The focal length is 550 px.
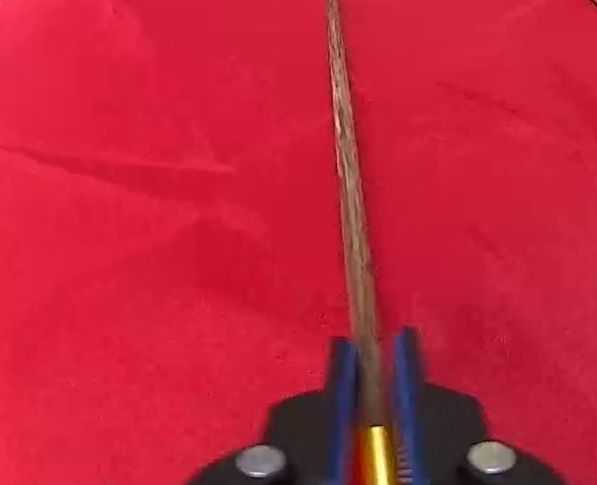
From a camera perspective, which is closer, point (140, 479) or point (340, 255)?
point (140, 479)

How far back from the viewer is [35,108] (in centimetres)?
25.8

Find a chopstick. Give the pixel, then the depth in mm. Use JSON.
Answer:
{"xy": [348, 175], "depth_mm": 171}

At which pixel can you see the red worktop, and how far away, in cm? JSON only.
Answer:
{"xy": [56, 246], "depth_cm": 18.7}

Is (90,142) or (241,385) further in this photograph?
(90,142)

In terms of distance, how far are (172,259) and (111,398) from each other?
0.158 feet

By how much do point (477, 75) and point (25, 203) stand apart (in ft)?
0.618

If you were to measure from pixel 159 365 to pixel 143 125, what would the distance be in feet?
0.378

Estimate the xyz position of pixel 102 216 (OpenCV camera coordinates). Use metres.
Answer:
(-0.071, -0.009, 0.191)

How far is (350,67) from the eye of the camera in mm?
219

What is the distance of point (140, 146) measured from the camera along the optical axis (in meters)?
0.213

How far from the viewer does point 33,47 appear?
1.035 feet

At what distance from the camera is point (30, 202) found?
0.207 metres

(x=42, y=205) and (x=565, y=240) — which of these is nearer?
(x=565, y=240)

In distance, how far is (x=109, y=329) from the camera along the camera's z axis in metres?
0.158

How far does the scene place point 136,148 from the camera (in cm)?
21.3

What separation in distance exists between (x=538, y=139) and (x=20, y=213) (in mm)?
198

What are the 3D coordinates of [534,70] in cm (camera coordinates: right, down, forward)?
(9.2, -6.8, 19.6)

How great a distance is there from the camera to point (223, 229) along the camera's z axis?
0.570 ft
